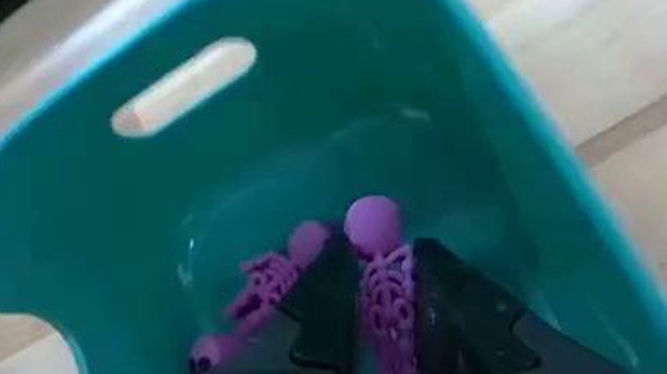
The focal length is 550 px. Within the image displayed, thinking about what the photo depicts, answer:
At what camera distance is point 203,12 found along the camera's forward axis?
0.306 feet

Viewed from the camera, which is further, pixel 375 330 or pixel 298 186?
pixel 298 186

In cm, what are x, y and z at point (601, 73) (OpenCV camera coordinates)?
(6.2, -2.6, 12.5)

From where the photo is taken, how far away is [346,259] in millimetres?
96

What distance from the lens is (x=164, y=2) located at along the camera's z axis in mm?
166

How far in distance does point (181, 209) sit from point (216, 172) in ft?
0.046

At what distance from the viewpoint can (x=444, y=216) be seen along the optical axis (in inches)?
5.03

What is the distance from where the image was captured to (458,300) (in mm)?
80

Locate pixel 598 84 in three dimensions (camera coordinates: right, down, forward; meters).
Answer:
(0.061, -0.024, 0.125)

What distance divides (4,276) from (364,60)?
0.083m

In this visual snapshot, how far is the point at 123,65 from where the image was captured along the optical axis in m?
0.097

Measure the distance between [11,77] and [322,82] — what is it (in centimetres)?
12.6

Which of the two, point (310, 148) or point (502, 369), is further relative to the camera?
point (310, 148)

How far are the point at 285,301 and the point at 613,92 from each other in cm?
9.2

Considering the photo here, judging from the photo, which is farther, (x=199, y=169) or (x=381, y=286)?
(x=199, y=169)

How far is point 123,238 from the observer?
0.425 ft

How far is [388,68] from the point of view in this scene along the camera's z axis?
0.113m

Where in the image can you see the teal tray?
(501, 113)
